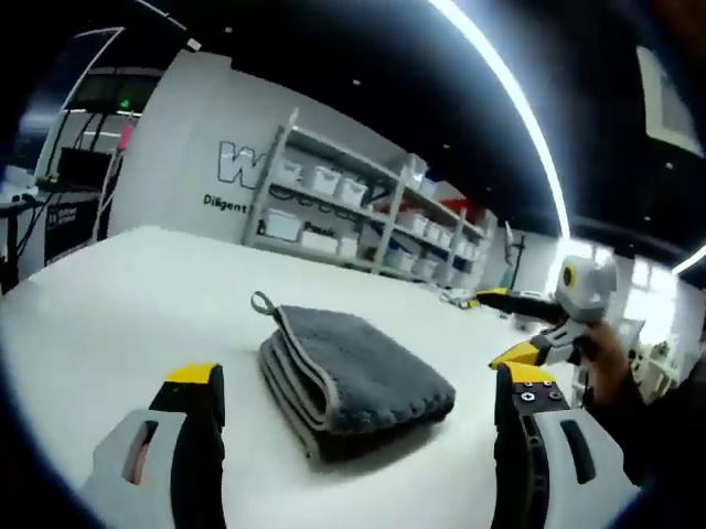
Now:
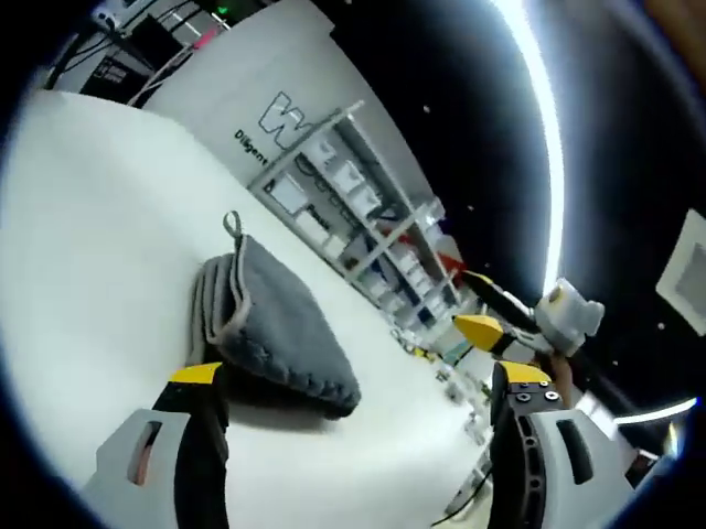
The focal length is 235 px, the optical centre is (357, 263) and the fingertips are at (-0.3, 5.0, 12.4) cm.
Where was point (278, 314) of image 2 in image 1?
[358, 369]
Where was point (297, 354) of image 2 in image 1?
[391, 393]
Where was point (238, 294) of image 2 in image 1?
[315, 375]
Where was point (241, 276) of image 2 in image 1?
[304, 354]
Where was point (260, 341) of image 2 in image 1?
[360, 406]
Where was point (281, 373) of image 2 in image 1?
[389, 418]
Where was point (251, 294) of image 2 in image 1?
[325, 368]
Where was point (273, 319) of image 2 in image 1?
[357, 377]
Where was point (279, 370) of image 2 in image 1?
[386, 418]
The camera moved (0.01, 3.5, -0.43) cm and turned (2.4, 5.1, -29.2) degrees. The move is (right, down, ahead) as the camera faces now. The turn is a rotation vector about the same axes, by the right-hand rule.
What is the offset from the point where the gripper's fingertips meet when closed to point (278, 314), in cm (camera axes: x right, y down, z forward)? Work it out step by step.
In image 1: (358, 369)
Lens distortion: too large to triangulate
Depth ~ 18.9 cm
Right of the camera ~ -6.7 cm
Down from the camera ~ 4.3 cm
From the fingertips = (right, down, depth) - fingertips = (-6.7, 4.3, 18.9) - (-0.3, 5.0, 12.4) = (-6.4, -0.7, 6.5) cm
Is that point where the fingertips would close? no
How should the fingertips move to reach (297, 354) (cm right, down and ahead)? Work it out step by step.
In image 1: (391, 393)
Lens distortion: too large to triangulate
Depth ~ 16.2 cm
Right of the camera ~ -4.5 cm
Down from the camera ~ 6.8 cm
From the fingertips = (right, down, depth) - fingertips = (-4.5, 6.8, 16.2) - (-0.3, 5.0, 12.4) = (-4.2, 1.8, 3.8) cm
Is that point where the fingertips would close? no
